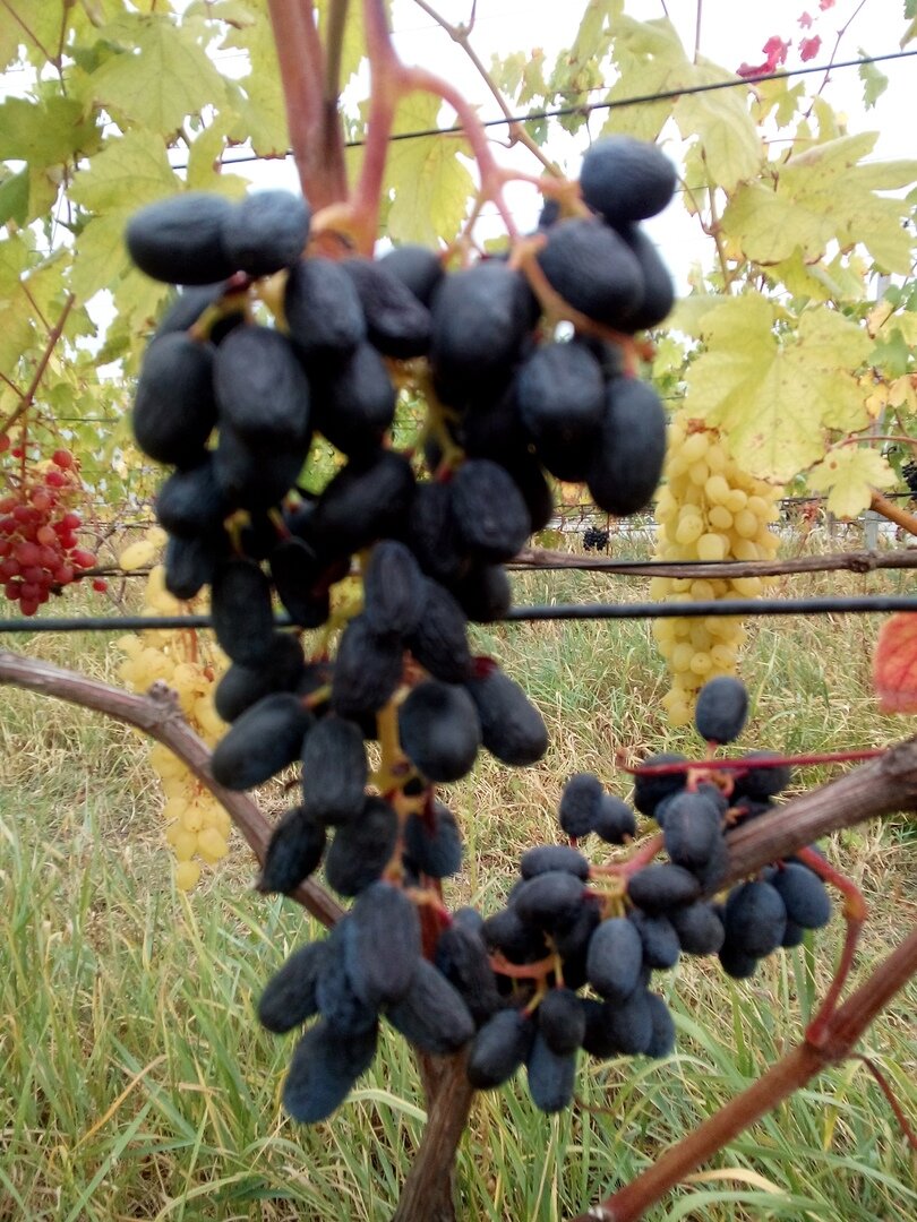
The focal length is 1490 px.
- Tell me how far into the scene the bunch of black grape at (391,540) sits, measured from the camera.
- around 36.3 cm
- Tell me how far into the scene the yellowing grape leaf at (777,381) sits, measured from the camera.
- around 69.0 cm
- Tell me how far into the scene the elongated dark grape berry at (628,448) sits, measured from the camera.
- around 34.7 cm
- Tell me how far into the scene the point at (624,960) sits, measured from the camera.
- around 43.2 cm
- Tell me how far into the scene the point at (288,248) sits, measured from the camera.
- around 33.2 cm
